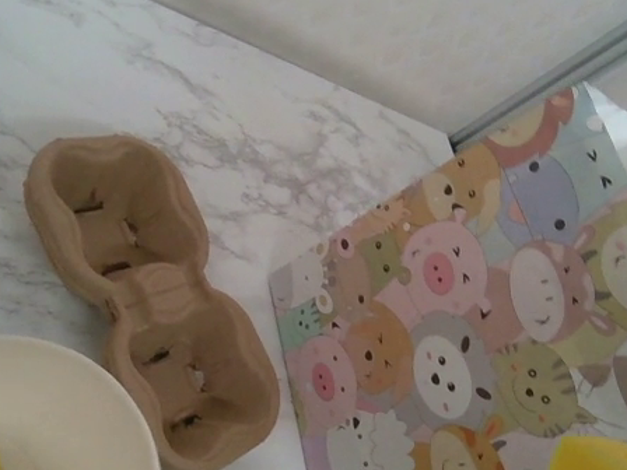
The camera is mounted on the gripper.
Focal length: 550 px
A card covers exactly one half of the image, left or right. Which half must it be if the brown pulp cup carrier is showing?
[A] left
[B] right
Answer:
B
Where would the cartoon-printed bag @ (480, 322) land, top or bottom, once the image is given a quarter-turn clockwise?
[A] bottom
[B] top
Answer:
A
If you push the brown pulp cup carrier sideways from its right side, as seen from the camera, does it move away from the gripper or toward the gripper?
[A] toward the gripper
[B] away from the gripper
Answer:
B
